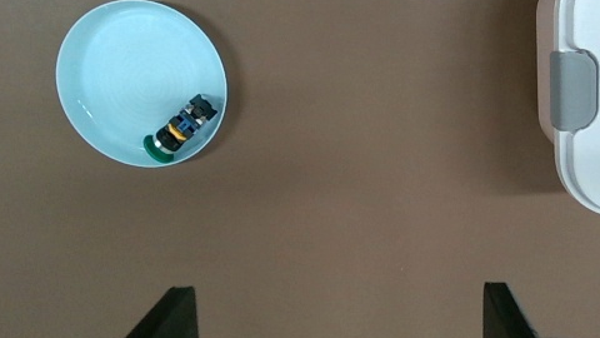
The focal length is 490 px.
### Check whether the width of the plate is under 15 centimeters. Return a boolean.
false

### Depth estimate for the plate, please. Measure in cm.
53.5 centimeters

